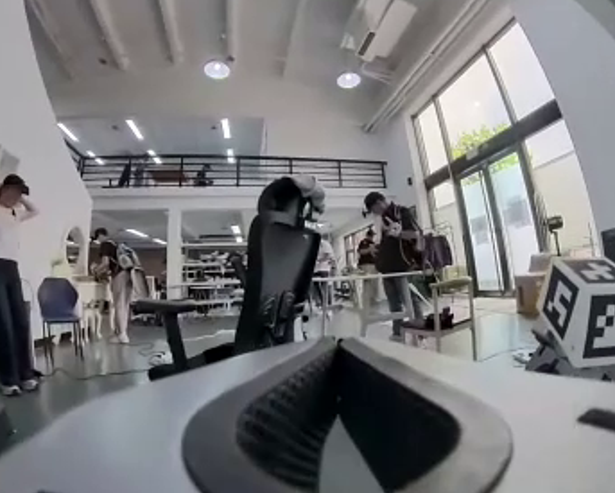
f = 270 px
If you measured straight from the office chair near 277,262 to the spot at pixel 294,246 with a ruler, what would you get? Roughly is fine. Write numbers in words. fifteen centimetres
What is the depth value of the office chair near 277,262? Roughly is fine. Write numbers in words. ninety-six centimetres
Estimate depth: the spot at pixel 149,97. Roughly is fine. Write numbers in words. five hundred fifty-five centimetres
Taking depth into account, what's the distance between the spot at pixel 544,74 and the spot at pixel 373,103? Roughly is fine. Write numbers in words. four hundred sixty-one centimetres
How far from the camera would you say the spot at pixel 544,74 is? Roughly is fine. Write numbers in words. two hundred sixty-three centimetres
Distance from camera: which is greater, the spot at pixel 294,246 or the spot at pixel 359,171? the spot at pixel 359,171
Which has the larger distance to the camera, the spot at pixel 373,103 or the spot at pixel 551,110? the spot at pixel 373,103
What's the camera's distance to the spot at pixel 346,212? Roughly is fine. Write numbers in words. six hundred sixty-four centimetres
